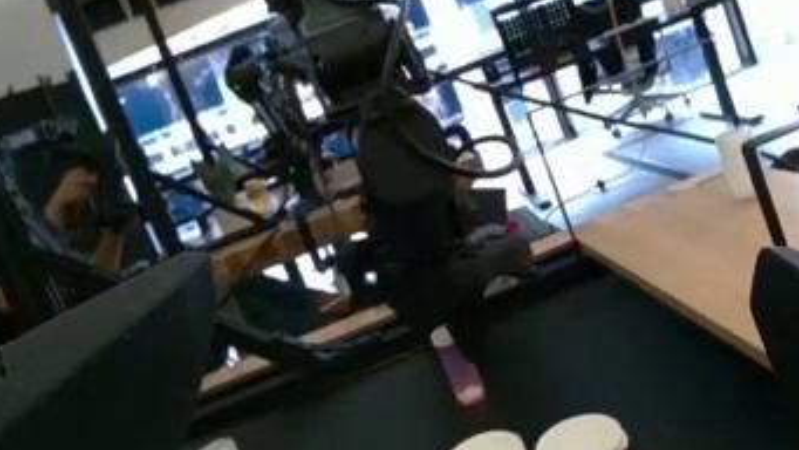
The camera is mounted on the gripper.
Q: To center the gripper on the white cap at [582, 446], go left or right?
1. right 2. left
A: 1.
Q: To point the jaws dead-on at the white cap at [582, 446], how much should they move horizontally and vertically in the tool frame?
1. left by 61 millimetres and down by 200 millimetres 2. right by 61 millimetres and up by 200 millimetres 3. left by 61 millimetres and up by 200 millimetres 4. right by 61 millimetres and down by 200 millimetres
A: 4.
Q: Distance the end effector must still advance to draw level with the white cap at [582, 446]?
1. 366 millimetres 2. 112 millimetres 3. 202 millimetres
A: 3.
